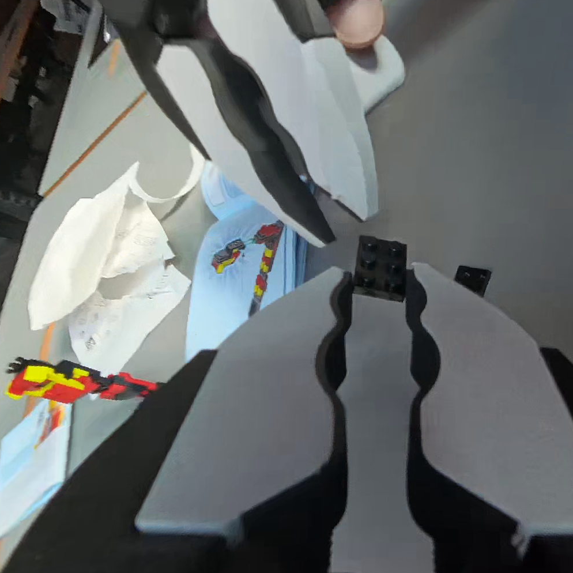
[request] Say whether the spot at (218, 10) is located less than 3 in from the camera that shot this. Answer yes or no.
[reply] No
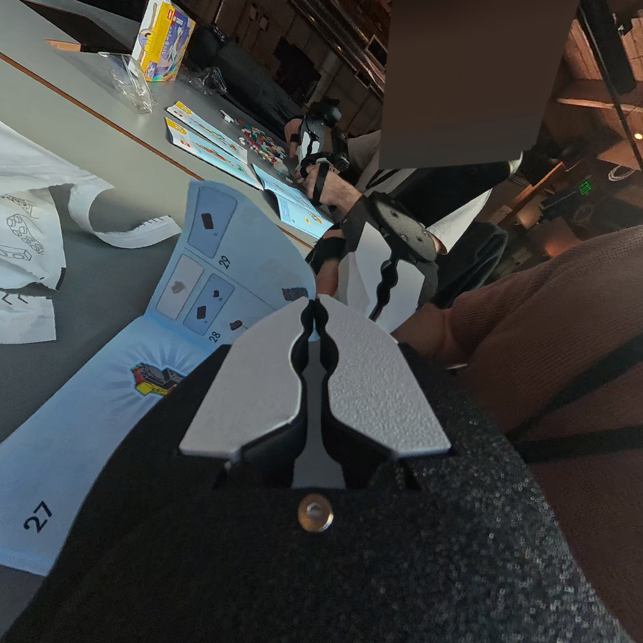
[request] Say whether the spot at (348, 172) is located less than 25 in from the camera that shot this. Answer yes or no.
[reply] No
